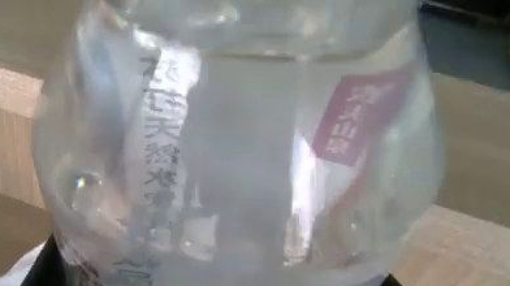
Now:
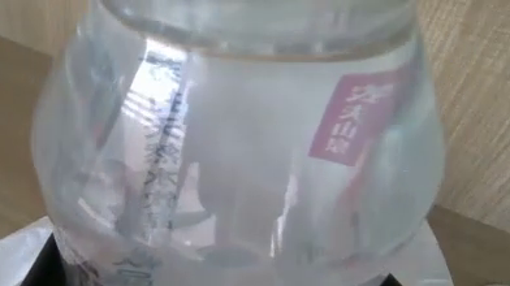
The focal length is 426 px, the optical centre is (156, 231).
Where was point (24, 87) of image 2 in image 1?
out of view
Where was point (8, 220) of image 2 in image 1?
out of view
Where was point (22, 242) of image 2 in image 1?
out of view
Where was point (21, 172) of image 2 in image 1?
out of view
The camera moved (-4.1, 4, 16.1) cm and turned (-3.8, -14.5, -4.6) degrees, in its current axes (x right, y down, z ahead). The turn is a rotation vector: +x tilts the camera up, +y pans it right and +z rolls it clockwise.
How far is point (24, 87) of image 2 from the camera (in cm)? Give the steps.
In image 1: out of view, so can't triangulate
Depth by eye ≈ 39.6 cm
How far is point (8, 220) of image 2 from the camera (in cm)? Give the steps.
In image 1: out of view, so can't triangulate
Depth by eye ≈ 29.1 cm
